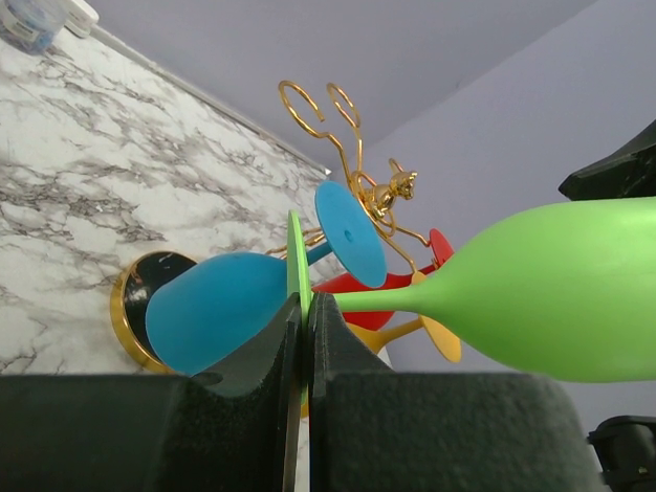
Question: Tell me the distance between point (12, 312) and point (50, 196). Report lengths in inches.
Answer: 5.4

Question: Which is closer to where the photo was taken from, the green bowl at (556, 286) or point (12, 312)?
Answer: green bowl at (556, 286)

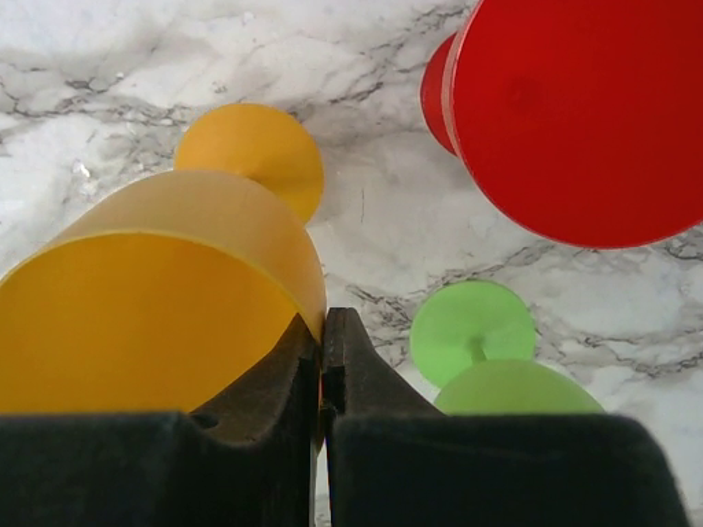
Question: Tell me the distance between the yellow cup at (155, 301) and point (127, 406). Report lengths in inches.
Answer: 1.4

Question: Which is closer to where the photo was taken from, point (319, 336) or point (127, 406)?
Answer: point (319, 336)

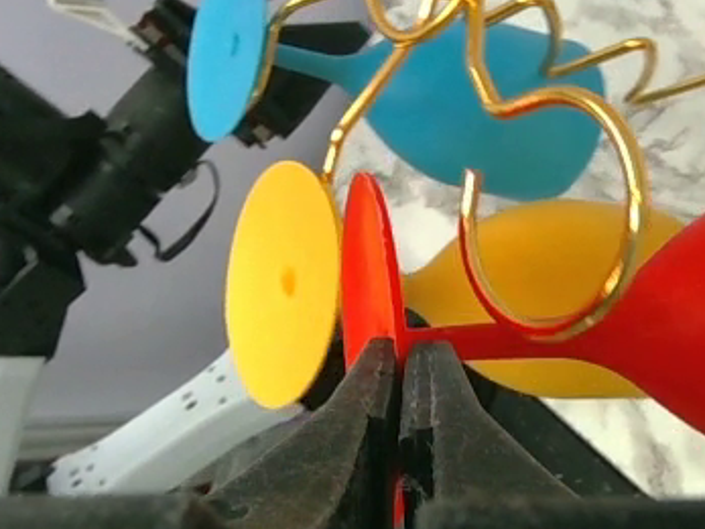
Question: Tell me the distance between point (421, 289) and point (98, 141). Report lengths in inches.
Answer: 10.8

Question: Which is closer to where the photo was taken from, point (354, 422) or point (214, 332)?
Answer: point (354, 422)

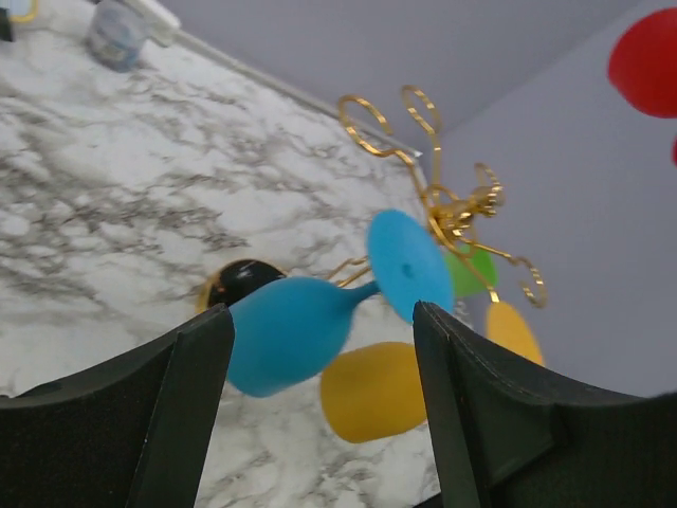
Question: Tell me the distance between point (109, 42) and point (251, 52). Report lengths in inches.
Answer: 10.8

Question: Which is closer to where the photo was taken from, point (69, 212) or point (109, 42)?
Answer: point (69, 212)

